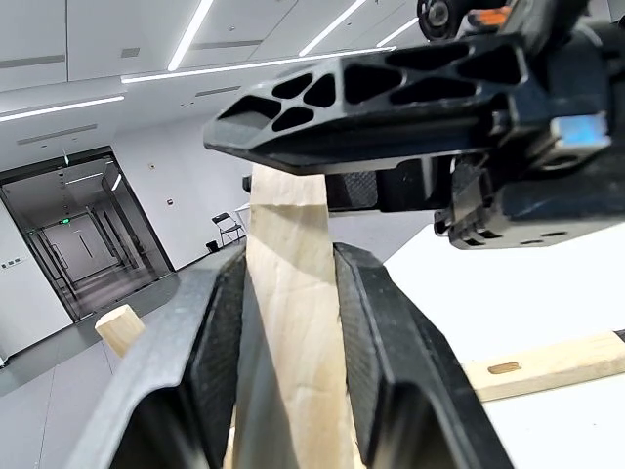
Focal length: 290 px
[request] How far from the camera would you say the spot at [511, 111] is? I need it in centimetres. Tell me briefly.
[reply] 7 cm, roughly.
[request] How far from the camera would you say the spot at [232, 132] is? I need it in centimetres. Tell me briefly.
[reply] 9 cm, roughly.
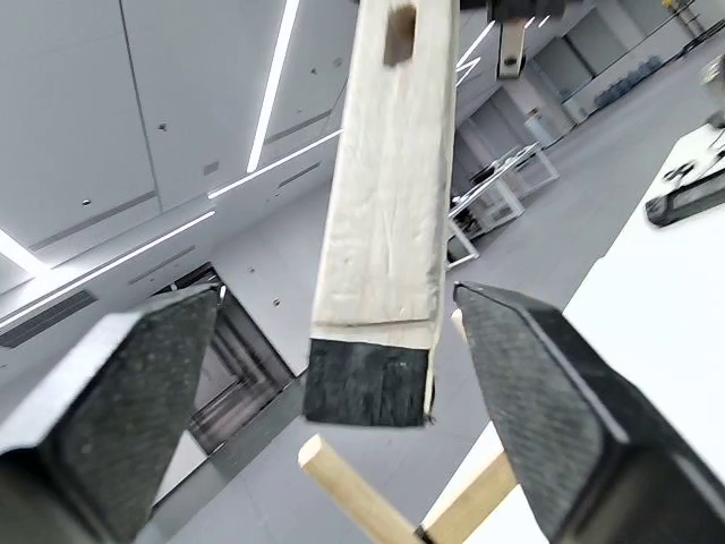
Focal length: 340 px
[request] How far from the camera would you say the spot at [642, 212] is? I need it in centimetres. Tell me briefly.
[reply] 61 cm, roughly.
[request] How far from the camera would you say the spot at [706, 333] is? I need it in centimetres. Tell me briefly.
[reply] 34 cm, roughly.
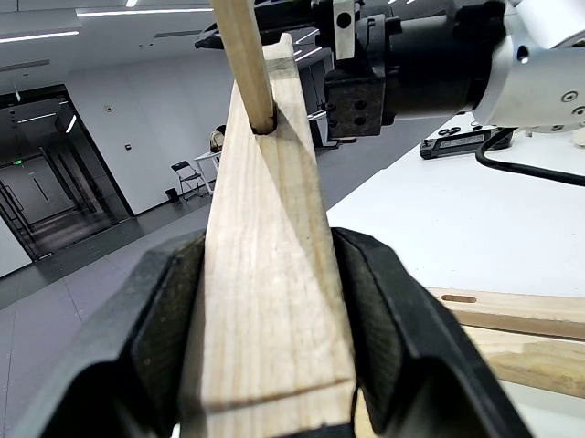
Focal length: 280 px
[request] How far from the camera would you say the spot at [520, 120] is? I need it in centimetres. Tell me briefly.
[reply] 18 cm, roughly.
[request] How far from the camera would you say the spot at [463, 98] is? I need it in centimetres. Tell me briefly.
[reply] 18 cm, roughly.
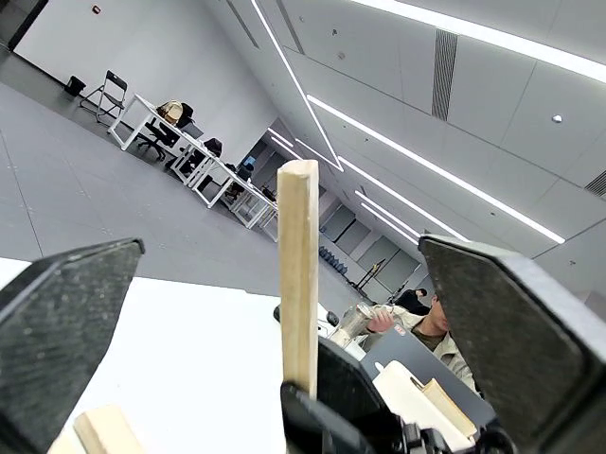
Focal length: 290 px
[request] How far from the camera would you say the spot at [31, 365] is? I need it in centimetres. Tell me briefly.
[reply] 6 cm, roughly.
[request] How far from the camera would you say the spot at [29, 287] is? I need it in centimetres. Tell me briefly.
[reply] 6 cm, roughly.
